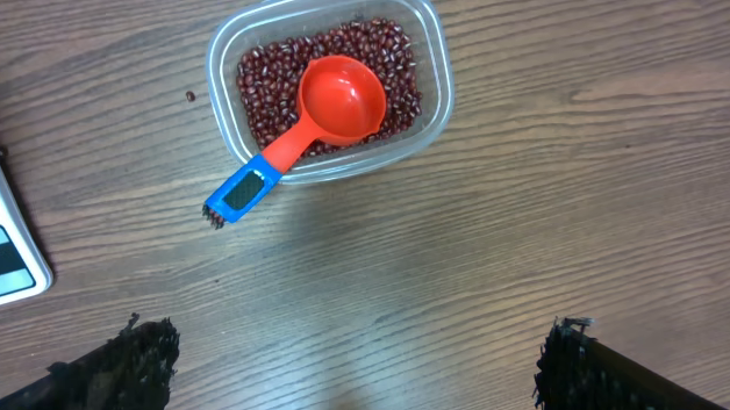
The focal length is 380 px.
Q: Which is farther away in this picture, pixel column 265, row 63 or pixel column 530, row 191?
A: Pixel column 530, row 191.
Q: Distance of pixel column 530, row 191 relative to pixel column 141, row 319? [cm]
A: About 37.3 cm.
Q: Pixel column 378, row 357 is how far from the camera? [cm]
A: About 36.3 cm.
